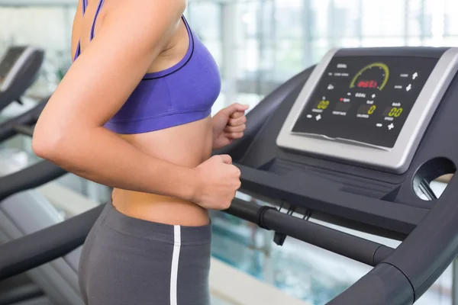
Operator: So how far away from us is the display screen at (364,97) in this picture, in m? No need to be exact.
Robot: The distance from the camera to the display screen at (364,97) is 1.9 metres.
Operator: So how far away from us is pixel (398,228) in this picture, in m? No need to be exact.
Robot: The distance from the camera to pixel (398,228) is 1.7 metres.
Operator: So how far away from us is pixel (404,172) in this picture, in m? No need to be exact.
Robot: The distance from the camera to pixel (404,172) is 1.8 metres.
